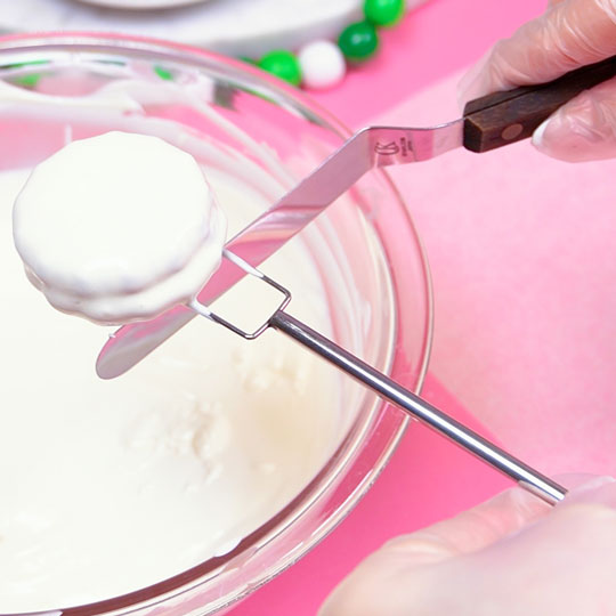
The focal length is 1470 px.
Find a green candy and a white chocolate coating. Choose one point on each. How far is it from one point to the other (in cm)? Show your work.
Green candy: at (358, 41), depth ≈ 52.0 cm
White chocolate coating: at (118, 228), depth ≈ 34.3 cm
Offset in the image plane ≈ 9.8 cm
Depth offset = 52.0 - 34.3 = 17.7 cm
Straight-line distance = √(offset in the image plane² + depth offset²) = √(9.8² + 17.7²) = 20.2 cm
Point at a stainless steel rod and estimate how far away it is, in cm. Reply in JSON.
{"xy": [420, 408], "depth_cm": 35.3}
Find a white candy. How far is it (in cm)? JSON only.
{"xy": [322, 64], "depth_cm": 51.8}
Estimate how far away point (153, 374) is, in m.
0.427
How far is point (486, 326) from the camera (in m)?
0.475
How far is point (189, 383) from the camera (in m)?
0.427
